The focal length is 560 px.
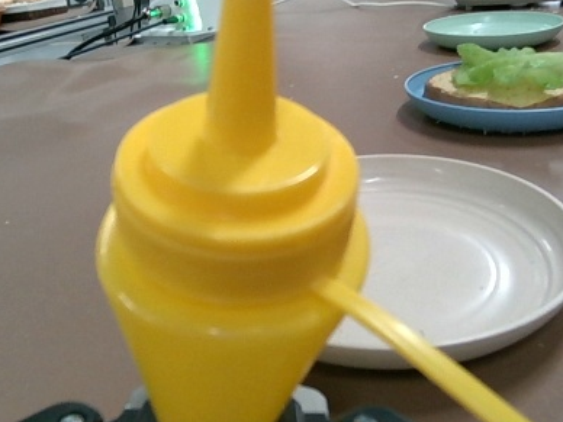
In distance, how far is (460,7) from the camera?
1.148 meters

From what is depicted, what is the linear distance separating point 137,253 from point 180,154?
0.050ft

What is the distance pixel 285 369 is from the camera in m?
0.088

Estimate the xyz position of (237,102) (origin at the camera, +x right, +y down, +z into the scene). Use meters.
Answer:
(-0.006, -0.015, 0.078)

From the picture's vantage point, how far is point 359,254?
0.090 m

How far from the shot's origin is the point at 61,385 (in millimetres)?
251

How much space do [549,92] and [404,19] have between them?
632 millimetres

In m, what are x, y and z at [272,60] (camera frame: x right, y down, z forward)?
(-0.001, -0.021, 0.078)

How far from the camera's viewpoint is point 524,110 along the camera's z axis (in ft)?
1.462

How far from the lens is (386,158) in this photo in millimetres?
383

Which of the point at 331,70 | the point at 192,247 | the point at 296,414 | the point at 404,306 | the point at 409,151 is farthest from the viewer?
the point at 331,70

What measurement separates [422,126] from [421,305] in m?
0.279

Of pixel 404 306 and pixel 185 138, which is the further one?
pixel 404 306

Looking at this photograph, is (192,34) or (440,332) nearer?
(440,332)

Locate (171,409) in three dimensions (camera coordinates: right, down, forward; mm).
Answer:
(-17, 31, 90)

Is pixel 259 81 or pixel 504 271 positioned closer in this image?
pixel 259 81

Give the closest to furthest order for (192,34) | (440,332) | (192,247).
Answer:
1. (192,247)
2. (440,332)
3. (192,34)

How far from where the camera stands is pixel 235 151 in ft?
0.264

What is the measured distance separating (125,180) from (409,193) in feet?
1.013

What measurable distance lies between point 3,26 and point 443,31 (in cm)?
159.6

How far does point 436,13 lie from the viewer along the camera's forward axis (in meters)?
1.102

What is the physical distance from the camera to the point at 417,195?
1.202ft
